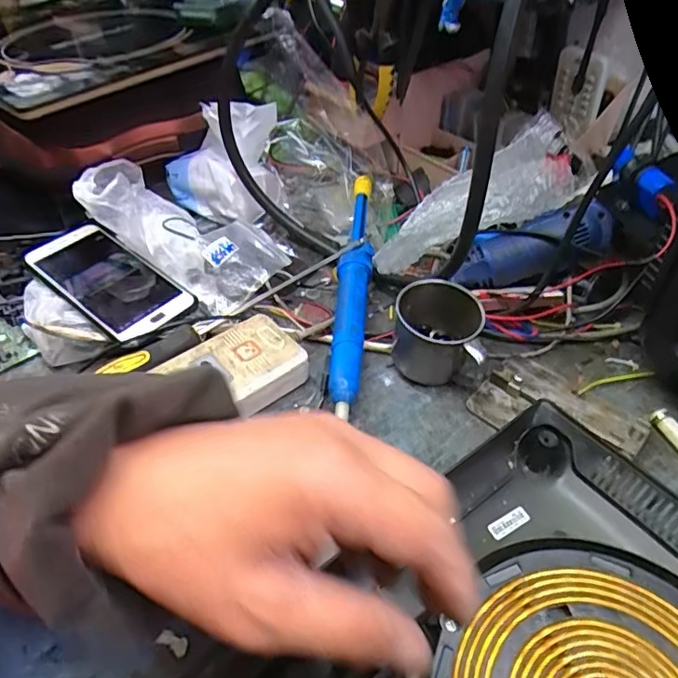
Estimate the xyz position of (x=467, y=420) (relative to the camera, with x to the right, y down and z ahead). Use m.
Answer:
(0.103, 0.065, 0.428)

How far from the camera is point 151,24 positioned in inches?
21.43

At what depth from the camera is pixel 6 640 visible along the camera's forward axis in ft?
1.032

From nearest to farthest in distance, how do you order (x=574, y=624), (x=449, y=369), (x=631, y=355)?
(x=574, y=624)
(x=449, y=369)
(x=631, y=355)

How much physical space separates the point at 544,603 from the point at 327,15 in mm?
546

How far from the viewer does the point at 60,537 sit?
17.1cm

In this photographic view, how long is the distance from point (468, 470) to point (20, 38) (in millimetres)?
573

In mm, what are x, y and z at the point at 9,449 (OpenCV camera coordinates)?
(-116, 39, 190)

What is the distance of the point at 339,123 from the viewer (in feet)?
2.006

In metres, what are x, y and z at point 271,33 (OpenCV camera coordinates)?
(-0.069, -0.312, 0.550)

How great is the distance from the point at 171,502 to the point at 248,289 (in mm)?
340

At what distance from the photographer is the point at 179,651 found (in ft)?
1.001

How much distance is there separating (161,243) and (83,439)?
1.226 ft

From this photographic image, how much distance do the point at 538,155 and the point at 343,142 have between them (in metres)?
0.244

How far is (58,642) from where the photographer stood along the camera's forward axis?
1.016 ft

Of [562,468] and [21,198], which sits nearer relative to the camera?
[562,468]

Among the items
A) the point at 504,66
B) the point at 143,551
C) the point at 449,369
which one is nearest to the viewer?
the point at 143,551

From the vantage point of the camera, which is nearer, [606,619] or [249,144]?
[606,619]

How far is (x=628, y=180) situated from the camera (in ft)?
1.454

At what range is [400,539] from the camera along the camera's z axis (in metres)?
0.182

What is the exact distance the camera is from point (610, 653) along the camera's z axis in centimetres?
27.0

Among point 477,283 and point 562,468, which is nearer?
point 562,468

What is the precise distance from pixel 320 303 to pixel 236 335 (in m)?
0.115
